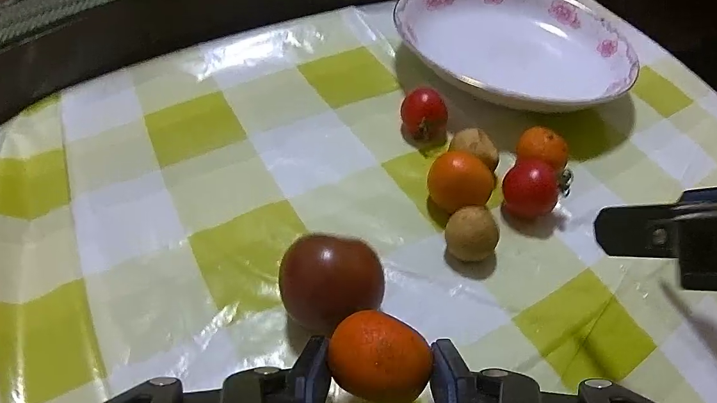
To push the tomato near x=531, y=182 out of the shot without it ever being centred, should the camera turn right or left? Left
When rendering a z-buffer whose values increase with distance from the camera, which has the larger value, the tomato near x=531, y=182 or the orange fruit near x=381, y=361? The tomato
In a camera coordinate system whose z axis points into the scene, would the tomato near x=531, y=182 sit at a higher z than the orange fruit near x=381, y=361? Yes
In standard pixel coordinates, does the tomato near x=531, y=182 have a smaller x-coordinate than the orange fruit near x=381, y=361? No
